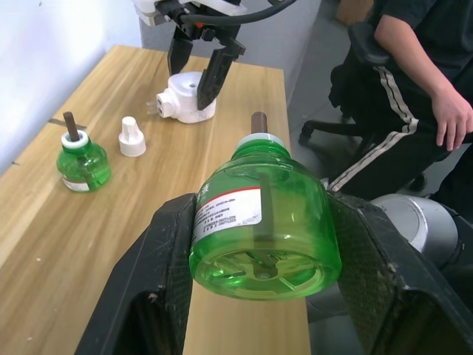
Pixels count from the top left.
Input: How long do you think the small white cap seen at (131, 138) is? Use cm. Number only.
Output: 4.3
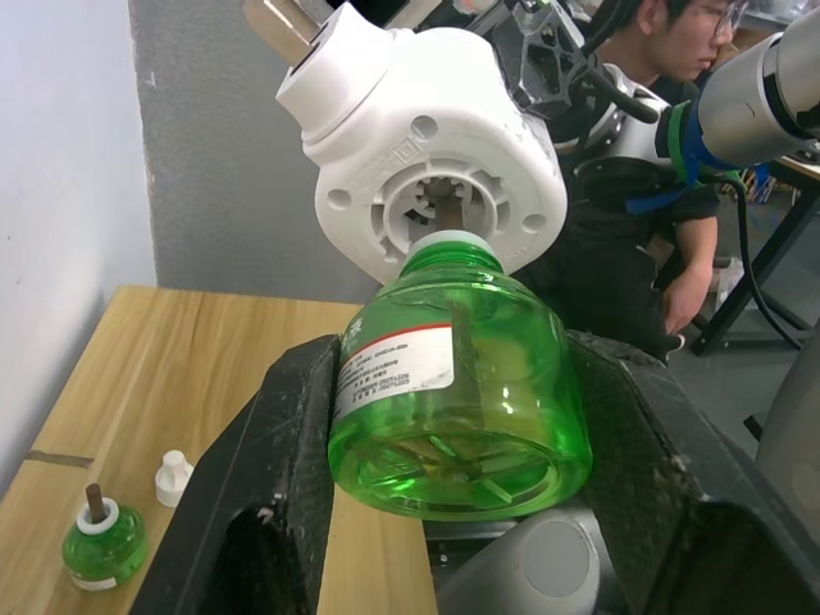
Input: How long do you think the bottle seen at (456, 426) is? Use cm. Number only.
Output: 5.5
